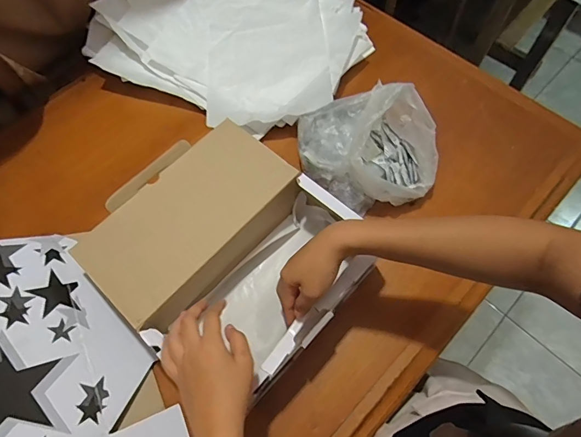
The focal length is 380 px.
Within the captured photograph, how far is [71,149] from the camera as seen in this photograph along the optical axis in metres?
0.642

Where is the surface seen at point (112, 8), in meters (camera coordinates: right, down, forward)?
(-0.305, -0.360, 0.659)

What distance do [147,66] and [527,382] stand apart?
1.295 metres

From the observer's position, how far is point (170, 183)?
526 millimetres

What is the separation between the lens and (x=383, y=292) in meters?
0.551

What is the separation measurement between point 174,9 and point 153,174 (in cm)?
39.0

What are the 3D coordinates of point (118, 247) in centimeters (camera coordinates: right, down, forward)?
(-22.0, 3.7, 49.0)

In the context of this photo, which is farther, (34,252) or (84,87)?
(84,87)

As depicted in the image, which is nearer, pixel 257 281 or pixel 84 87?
pixel 257 281

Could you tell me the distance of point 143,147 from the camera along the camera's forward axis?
63.8 centimetres

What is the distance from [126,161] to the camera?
0.628m

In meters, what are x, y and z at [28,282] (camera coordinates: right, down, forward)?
(-0.329, 0.080, 0.482)

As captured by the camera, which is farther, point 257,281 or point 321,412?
point 257,281

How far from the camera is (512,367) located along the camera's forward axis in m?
1.129

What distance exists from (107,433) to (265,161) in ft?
1.242

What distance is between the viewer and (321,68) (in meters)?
0.659

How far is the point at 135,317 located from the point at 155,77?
436 millimetres

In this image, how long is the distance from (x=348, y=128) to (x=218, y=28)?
14.20 inches

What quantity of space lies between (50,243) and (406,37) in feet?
2.288

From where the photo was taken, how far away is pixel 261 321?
52.7 centimetres

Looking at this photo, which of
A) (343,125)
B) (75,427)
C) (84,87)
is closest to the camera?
(75,427)

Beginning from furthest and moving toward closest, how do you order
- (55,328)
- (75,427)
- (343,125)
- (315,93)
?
1. (315,93)
2. (343,125)
3. (55,328)
4. (75,427)

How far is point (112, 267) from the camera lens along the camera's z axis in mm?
480
